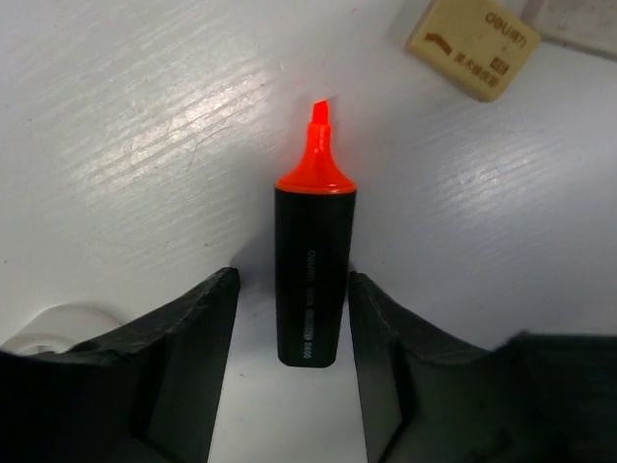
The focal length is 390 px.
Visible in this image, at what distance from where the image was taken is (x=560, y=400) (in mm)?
31

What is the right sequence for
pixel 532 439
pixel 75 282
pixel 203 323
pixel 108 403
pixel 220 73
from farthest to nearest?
pixel 75 282 > pixel 220 73 > pixel 203 323 > pixel 108 403 > pixel 532 439

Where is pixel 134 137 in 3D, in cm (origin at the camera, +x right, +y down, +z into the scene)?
(-6.0, -3.2, 13.2)

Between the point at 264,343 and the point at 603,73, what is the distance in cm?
15.6

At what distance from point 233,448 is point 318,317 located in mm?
93

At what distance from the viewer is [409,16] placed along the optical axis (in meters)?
0.121

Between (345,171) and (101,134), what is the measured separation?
85mm

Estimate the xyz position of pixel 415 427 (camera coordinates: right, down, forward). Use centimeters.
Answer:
(1.7, 3.2, 6.2)

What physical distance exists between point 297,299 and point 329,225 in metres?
0.030

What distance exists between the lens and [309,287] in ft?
0.439

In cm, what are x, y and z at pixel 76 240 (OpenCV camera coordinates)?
(-8.8, 0.4, 14.5)

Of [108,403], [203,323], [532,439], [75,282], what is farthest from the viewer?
[75,282]

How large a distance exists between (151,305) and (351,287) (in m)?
0.082

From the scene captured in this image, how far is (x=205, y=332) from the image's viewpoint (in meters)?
0.105

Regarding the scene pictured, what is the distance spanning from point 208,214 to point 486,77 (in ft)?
0.336

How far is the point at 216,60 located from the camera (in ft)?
0.409

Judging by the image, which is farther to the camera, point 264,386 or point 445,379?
point 264,386

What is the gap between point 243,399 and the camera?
171 millimetres

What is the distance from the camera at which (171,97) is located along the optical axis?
12.8 cm

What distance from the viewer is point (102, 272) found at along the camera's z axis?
14.9 centimetres

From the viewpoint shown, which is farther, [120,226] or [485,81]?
[120,226]

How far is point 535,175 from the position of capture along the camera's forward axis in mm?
138

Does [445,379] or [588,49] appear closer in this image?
[445,379]
